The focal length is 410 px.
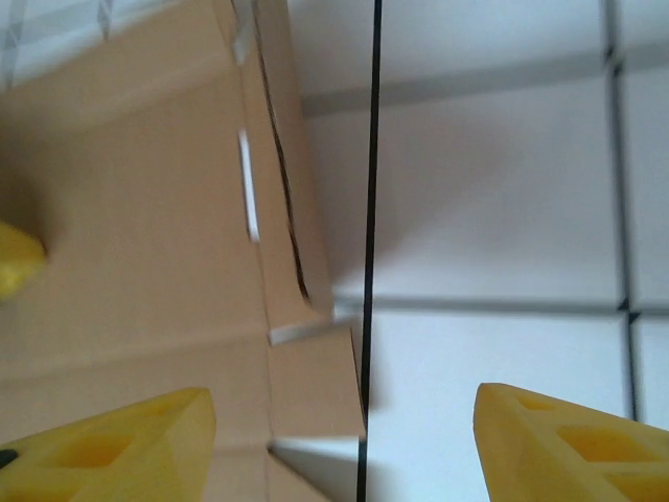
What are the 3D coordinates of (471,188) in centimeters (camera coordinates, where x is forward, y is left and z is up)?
(18.0, -6.0, 2.9)

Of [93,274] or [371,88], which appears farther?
[93,274]

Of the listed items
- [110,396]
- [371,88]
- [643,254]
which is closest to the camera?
[643,254]

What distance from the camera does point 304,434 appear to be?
18.9 cm

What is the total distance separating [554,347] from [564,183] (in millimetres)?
66

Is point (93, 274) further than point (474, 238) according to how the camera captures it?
Yes

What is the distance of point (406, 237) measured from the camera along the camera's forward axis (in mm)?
187

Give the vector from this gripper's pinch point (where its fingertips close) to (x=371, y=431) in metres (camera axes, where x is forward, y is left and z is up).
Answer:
(0.086, -0.014, -0.042)

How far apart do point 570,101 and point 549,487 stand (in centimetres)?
16.2

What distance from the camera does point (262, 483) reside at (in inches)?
7.54

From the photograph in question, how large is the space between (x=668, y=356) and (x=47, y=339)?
0.323m

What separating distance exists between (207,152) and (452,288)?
15.6 cm

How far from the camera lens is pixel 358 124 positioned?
0.674ft

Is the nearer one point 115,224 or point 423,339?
point 423,339

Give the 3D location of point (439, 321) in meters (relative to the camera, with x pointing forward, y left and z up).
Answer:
(0.176, -0.045, -0.028)

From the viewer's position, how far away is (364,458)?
178mm

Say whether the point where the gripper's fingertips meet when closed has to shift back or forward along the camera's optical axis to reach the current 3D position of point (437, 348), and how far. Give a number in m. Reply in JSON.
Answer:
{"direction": "forward", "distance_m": 0.081}

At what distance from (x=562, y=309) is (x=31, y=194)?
0.335 m

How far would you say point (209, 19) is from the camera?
0.254 m

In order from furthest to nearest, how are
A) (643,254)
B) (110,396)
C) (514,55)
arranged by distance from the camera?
(110,396) > (514,55) > (643,254)

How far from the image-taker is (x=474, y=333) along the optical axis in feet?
0.558

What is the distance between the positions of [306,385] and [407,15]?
18.8 cm

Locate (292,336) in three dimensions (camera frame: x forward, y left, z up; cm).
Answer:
(19.9, 2.0, -3.9)

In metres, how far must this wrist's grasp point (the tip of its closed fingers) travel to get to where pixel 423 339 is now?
0.092

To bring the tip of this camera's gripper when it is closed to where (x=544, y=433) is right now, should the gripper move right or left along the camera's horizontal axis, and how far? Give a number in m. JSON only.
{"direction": "right", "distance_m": 0.032}

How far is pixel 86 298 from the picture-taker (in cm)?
25.4

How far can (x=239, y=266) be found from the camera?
0.217 metres
